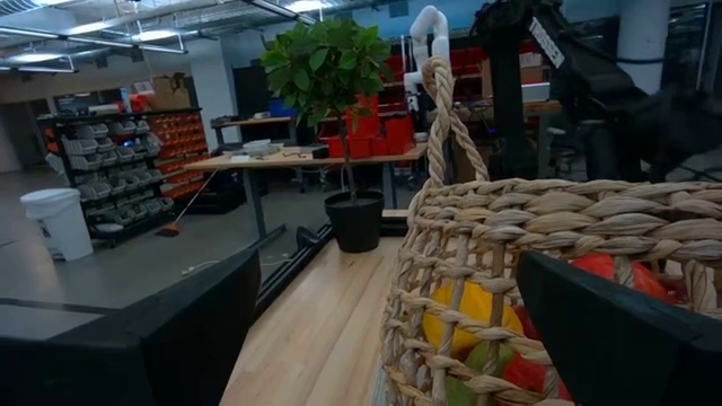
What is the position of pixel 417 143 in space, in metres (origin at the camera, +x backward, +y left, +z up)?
(-2.672, -0.396, 0.454)

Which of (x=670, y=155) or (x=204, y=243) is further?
(x=204, y=243)

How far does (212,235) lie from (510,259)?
3.934m

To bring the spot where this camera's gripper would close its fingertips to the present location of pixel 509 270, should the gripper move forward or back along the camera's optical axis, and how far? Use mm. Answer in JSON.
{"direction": "forward", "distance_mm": 51}

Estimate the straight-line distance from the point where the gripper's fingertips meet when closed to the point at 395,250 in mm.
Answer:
592

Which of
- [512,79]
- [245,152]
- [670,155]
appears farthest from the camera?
[245,152]

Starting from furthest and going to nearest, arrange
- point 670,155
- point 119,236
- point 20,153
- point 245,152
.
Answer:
point 20,153, point 119,236, point 245,152, point 670,155

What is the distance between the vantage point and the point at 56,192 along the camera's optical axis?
337.4 cm

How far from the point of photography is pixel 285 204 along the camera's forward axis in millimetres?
4419

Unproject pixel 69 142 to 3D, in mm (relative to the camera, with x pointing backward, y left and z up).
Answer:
(-3511, 2864, 615)

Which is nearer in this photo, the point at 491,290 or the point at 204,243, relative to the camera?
the point at 491,290

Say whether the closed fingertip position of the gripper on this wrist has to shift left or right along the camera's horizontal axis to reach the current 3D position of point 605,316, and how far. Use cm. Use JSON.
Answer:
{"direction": "right", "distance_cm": 4.0}

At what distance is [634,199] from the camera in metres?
0.140

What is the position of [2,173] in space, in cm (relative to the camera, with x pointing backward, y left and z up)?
(-514.6, 513.6, 46.6)

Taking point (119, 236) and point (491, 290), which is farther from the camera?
point (119, 236)

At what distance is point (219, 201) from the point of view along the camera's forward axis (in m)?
4.414

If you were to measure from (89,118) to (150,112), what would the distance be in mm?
625

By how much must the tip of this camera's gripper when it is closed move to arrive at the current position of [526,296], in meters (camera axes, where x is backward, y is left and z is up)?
(0.005, -0.036, -0.007)

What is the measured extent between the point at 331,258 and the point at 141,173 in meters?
4.281

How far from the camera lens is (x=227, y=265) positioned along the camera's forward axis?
0.296ft

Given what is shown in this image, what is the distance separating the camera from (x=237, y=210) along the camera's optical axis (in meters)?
4.516

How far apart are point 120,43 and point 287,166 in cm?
444.6

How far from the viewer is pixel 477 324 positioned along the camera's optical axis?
6.13 inches

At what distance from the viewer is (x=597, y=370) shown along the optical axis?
0.255 feet

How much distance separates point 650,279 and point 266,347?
0.422 meters

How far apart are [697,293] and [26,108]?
7.235 metres

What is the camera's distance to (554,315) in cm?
9.1
